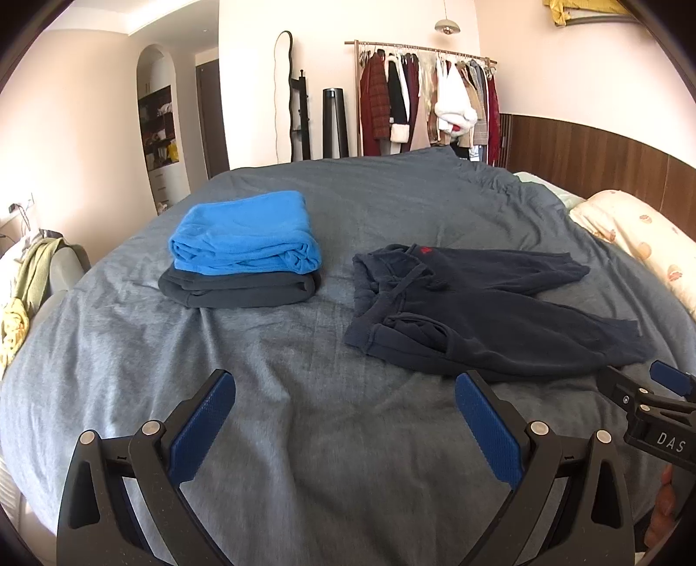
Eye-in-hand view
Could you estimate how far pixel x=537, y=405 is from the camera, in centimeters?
The camera is 20.8 centimeters from pixel x=537, y=405.

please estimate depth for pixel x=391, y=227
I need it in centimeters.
It's about 59.9 centimeters away.

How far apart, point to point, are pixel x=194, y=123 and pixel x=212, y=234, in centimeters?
Around 368.6 centimeters.

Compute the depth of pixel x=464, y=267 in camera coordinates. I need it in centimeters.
Close to 41.9 centimeters.

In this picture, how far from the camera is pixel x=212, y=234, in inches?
Maybe 13.9 inches.

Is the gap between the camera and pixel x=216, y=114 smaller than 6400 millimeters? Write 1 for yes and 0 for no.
1

